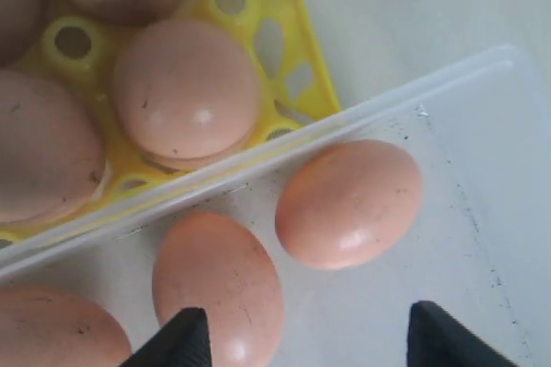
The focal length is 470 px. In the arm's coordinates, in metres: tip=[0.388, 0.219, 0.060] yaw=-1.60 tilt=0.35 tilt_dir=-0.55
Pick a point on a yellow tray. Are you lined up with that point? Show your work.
Yellow tray: at (275, 30)
Going straight down, the gripper lands at: (284, 302)
Offset right in the picture ≈ -0.003 m
Offset up in the picture ≈ 0.096 m
Picture right, in the arm's axes = (cos(yaw), sin(yaw)) = (cos(-1.60), sin(-1.60)) = (-0.029, -1.000)
Picture up, in the arm's axes = (-sin(yaw), cos(yaw)) = (1.000, -0.029)
Move = offset right * picture right + offset up * picture up = -0.003 * (-0.029, -1.000) + 0.096 * (1.000, -0.029) = (0.096, 0.000) m
Target = tip + move = (0.388, 0.219) + (0.096, 0.000) = (0.484, 0.219) m
Distance to move = sqrt(0.096^2 + 0.000^2) = 0.096 m
Lined up (within 0.02 m)? 0.096 >= 0.02, so no
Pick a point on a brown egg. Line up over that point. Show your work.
Brown egg: at (213, 267)
Going straight down, the gripper lands at: (284, 302)
Offset right in the picture ≈ -0.023 m
Offset up in the picture ≈ 0.013 m
Picture right, in the arm's axes = (cos(yaw), sin(yaw)) = (cos(-1.60), sin(-1.60)) = (-0.029, -1.000)
Picture up, in the arm's axes = (-sin(yaw), cos(yaw)) = (1.000, -0.029)
Move = offset right * picture right + offset up * picture up = -0.023 * (-0.029, -1.000) + 0.013 * (1.000, -0.029) = (0.014, 0.023) m
Target = tip + move = (0.388, 0.219) + (0.014, 0.023) = (0.402, 0.242) m
Distance to move = sqrt(0.014^2 + 0.023^2) = 0.027 m
Lined up to begin with (within 0.02 m)? 0.027 >= 0.02, so no
